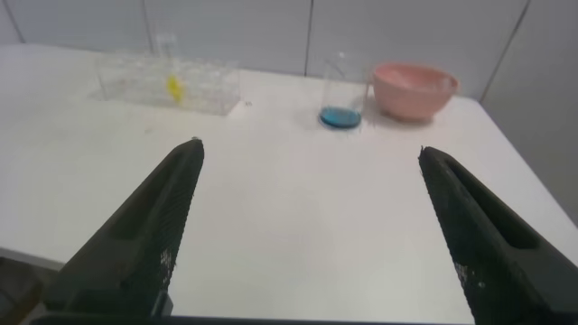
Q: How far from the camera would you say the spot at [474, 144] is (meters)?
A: Looks like 0.480 meters.
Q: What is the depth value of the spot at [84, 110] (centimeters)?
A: The depth is 51.5 centimeters.
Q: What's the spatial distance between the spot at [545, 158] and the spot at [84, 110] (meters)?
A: Roughly 1.002 meters in a straight line.
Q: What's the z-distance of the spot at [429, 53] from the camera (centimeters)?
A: Maybe 62.4 centimeters.
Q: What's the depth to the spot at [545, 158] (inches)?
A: Around 27.5 inches.
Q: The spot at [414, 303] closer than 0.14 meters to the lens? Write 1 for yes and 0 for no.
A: 0
